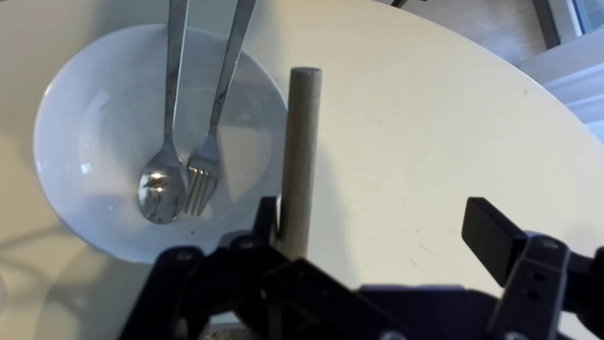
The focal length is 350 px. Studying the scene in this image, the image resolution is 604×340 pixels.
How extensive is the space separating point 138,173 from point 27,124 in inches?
3.69

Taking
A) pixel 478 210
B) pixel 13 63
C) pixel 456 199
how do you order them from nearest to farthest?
pixel 478 210
pixel 13 63
pixel 456 199

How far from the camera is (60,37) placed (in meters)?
0.284

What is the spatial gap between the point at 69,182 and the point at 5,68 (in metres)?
0.116

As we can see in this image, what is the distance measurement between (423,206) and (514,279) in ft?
0.897

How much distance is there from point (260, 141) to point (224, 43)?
3.25 inches

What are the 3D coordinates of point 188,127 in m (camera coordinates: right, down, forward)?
(-0.100, -0.037, 0.296)

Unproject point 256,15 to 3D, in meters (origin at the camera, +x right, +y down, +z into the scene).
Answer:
(-0.045, -0.146, 0.324)

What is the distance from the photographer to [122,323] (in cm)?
28.2

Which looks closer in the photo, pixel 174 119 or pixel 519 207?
pixel 174 119

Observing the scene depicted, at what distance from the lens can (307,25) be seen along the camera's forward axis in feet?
1.100

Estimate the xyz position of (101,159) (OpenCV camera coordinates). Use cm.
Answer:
(-15.9, -0.9, 27.0)

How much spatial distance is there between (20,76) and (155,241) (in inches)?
6.74

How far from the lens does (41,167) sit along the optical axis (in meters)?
0.231

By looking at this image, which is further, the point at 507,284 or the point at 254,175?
the point at 254,175

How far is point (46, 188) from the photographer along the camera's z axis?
0.757 ft

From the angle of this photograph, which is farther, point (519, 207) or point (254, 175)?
point (519, 207)

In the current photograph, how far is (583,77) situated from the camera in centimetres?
118.6

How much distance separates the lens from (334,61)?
0.340 meters

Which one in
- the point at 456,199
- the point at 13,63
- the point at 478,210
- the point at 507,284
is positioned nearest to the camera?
the point at 507,284

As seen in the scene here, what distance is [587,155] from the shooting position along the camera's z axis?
1.347 feet

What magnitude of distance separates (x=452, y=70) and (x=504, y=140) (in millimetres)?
98

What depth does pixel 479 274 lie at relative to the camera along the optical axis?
0.367 metres
